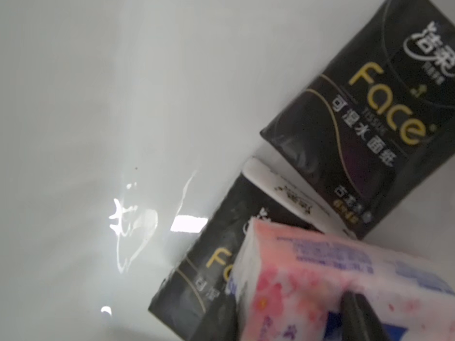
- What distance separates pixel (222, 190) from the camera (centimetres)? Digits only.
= 13.1
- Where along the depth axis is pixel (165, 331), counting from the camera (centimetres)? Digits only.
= 15.6
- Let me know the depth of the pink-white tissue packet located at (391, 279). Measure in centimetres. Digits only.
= 8.7
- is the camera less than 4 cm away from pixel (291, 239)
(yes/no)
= no
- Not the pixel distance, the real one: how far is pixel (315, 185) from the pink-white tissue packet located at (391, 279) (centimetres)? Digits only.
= 3.3
